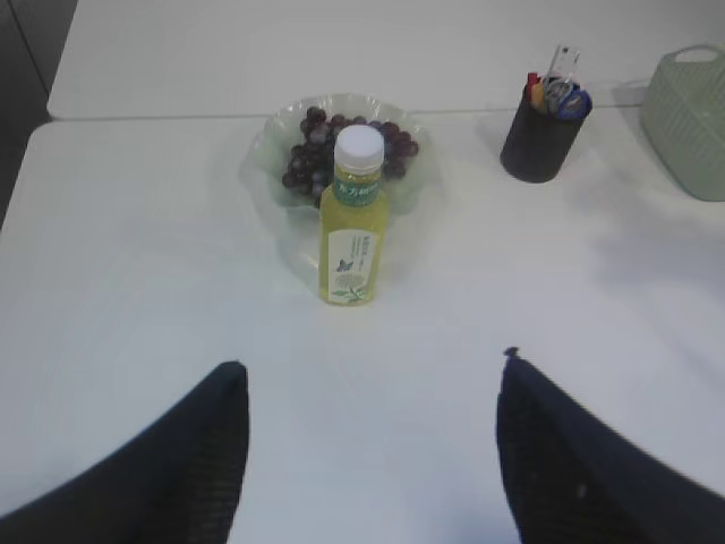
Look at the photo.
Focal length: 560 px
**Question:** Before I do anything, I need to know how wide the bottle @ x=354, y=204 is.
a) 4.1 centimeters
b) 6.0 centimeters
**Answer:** b

